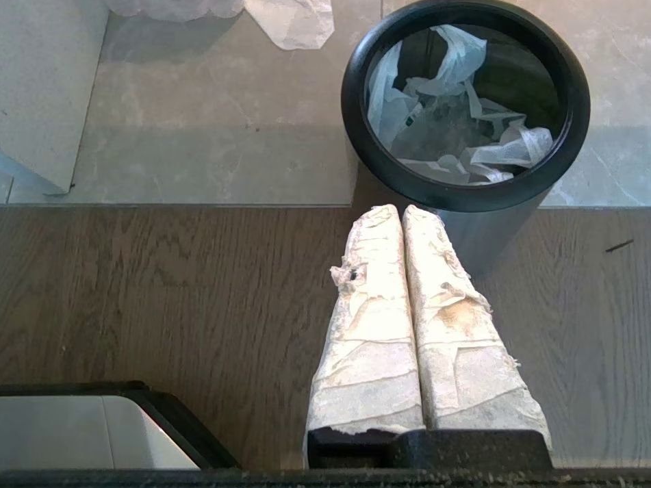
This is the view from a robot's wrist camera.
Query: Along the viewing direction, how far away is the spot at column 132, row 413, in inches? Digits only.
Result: 16
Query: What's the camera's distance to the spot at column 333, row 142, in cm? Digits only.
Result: 76
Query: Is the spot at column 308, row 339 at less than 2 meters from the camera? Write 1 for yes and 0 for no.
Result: 1
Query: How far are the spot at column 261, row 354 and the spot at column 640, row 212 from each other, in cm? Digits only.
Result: 64
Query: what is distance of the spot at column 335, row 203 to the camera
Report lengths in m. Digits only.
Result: 0.73
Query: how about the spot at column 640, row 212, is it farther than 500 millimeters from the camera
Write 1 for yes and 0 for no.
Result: 1
